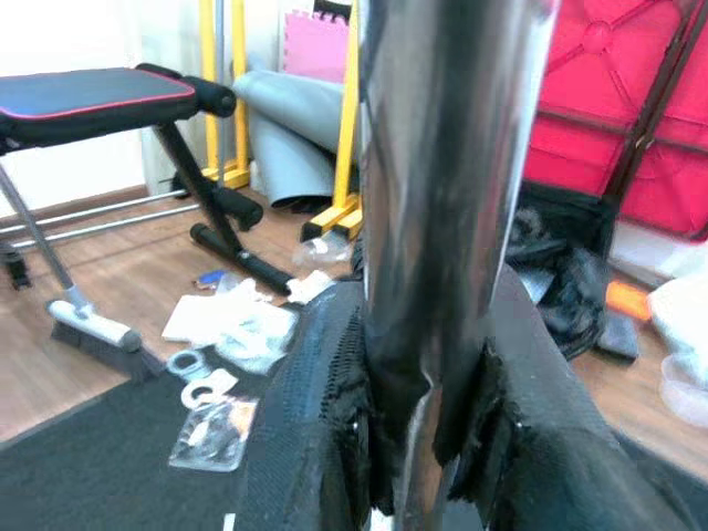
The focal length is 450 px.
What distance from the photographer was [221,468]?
27.38 inches

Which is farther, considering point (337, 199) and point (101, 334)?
point (337, 199)

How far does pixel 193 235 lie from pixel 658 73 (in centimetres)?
123.6

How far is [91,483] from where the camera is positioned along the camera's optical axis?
0.663m

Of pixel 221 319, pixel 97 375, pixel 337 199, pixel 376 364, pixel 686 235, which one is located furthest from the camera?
pixel 337 199

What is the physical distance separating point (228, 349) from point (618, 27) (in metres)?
1.166

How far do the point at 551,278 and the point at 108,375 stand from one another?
91.9 centimetres

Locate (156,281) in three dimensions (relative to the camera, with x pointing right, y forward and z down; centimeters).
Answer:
(-48.7, 109.0, 5.5)

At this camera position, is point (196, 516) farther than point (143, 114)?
No

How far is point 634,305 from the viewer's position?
1.144 m

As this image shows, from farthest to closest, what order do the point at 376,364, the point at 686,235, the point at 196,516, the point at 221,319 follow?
the point at 686,235 → the point at 221,319 → the point at 196,516 → the point at 376,364

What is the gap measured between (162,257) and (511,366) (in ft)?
4.060

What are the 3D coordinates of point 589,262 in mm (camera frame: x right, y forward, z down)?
(465, 892, 8)

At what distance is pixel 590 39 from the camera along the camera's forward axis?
1115mm

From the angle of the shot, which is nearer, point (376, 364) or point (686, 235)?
point (376, 364)

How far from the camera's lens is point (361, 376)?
0.061m

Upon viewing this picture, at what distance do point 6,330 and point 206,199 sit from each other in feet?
1.567

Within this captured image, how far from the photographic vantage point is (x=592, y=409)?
0.059m

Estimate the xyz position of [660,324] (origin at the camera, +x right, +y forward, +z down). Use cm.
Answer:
(74.5, 109.0, 16.1)

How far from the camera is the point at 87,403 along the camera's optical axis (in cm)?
78.1

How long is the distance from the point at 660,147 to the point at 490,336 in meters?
1.316

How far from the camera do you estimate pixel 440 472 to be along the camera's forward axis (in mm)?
69

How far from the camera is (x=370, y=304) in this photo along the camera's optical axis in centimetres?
6.1
